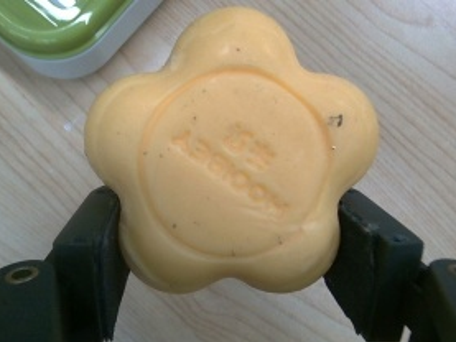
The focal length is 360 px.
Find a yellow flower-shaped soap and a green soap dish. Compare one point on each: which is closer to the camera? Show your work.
Yellow flower-shaped soap: pixel (232, 135), depth: about 6.6 cm
Green soap dish: pixel (65, 35), depth: about 11.4 cm
Comparison: 6.6 < 11.4
Answer: yellow flower-shaped soap
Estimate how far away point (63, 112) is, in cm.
14.7
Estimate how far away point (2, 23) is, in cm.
11.3
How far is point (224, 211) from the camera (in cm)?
6.9
